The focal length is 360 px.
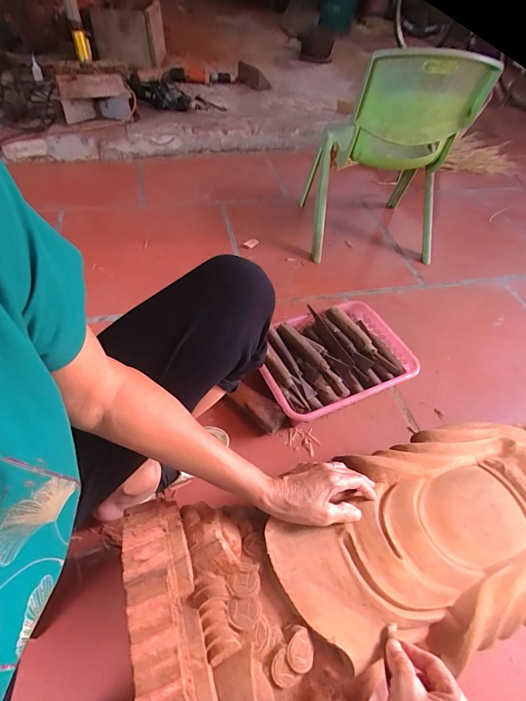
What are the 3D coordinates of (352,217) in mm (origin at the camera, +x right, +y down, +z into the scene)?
(311, -465, 1257)

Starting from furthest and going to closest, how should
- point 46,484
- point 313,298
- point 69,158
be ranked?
1. point 69,158
2. point 313,298
3. point 46,484

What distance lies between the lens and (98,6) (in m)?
1.57

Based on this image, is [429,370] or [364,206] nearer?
[429,370]

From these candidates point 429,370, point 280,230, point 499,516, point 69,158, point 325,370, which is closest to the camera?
point 499,516

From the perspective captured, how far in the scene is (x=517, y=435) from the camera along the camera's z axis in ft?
1.90

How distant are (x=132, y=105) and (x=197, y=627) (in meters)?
1.52

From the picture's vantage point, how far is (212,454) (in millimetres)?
402

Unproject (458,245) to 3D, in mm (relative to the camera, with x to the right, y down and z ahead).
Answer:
(630, -341, 1163)

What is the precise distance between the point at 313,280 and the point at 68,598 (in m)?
0.88

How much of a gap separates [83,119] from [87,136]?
0.263 feet

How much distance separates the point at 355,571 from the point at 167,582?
20.9cm

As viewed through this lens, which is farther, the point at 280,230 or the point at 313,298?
the point at 280,230

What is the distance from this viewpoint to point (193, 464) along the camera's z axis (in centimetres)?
39.5

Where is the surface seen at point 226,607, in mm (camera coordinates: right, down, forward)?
(-37, 263, 369)

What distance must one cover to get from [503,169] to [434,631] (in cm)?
189.4

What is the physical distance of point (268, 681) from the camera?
34.1cm

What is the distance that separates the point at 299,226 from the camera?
114.5cm

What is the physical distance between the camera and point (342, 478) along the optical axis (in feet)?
1.44

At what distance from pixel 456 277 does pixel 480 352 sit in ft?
0.97

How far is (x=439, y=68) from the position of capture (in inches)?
30.05

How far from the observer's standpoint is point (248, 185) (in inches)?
51.07

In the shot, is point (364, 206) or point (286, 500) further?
point (364, 206)
